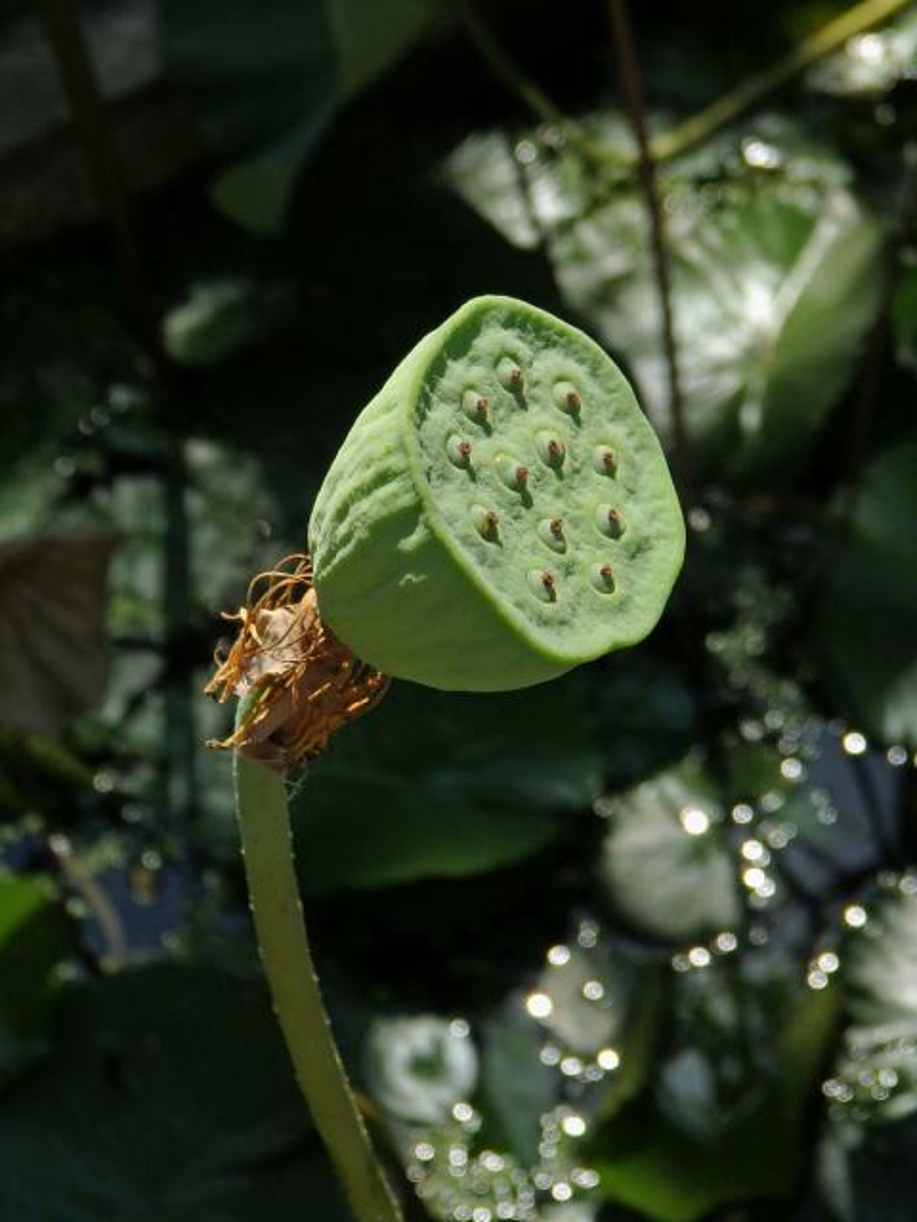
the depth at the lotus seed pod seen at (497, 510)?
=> 55.6 cm
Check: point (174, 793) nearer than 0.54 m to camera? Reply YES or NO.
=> NO
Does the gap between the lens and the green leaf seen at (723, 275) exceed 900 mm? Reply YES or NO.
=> YES
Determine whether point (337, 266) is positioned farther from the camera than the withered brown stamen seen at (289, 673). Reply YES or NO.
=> YES
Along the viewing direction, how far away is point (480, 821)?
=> 93.4 cm
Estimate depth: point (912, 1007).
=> 89.9 cm
